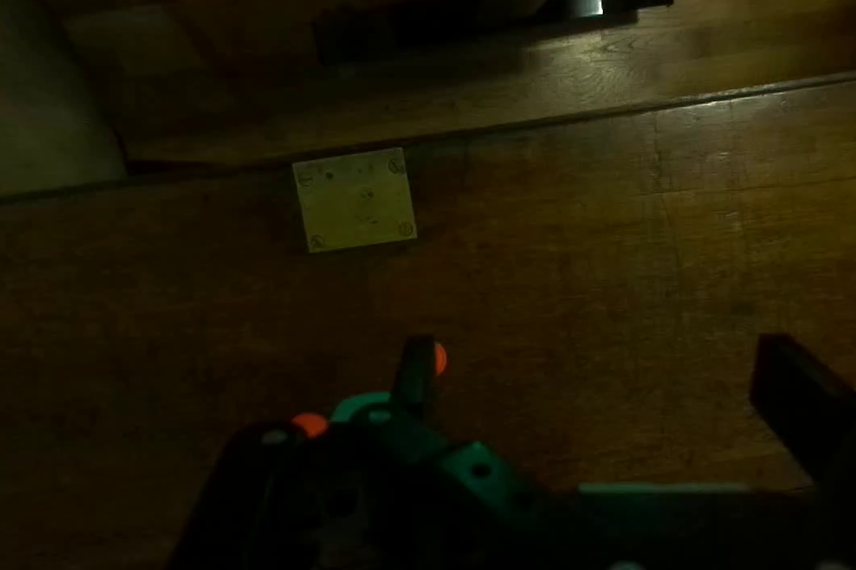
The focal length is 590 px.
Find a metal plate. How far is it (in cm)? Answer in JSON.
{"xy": [355, 200], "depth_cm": 42.9}
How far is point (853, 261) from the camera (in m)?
0.455
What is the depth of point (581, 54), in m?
1.071
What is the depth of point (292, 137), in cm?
109.2
